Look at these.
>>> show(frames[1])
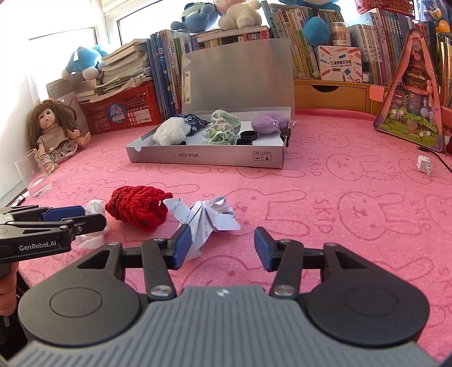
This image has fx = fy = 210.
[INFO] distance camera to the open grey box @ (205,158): 33cm
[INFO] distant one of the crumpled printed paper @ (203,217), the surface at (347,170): the surface at (347,170)
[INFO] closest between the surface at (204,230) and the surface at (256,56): the surface at (204,230)
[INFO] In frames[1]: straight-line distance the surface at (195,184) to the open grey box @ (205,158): 6cm
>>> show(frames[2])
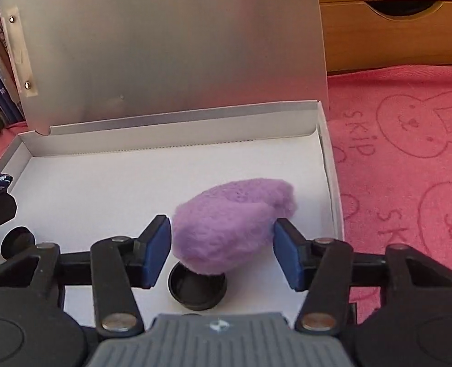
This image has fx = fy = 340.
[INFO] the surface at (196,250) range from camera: 14cm
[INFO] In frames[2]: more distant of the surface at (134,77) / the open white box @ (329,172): the surface at (134,77)
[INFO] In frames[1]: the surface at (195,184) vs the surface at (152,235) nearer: the surface at (152,235)
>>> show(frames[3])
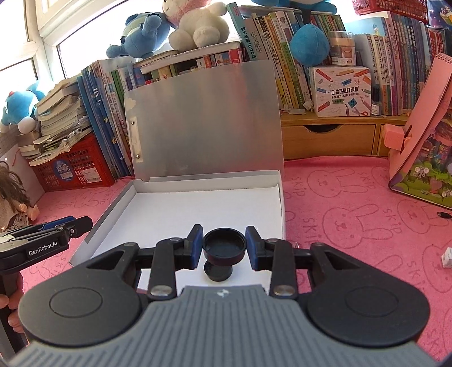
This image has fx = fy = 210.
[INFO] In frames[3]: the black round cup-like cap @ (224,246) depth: 14cm
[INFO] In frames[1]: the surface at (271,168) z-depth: 30cm
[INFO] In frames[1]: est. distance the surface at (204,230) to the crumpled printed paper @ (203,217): 1cm
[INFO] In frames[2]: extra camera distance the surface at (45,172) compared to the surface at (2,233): 5cm
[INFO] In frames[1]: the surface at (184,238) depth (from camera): 11cm
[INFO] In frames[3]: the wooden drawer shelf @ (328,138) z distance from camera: 37cm
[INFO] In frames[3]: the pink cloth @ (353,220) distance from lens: 26cm
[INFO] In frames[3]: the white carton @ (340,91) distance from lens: 32cm
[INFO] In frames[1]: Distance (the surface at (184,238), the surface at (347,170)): 26cm
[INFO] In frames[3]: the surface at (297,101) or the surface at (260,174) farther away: the surface at (297,101)
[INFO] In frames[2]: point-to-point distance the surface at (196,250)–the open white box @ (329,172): 10cm
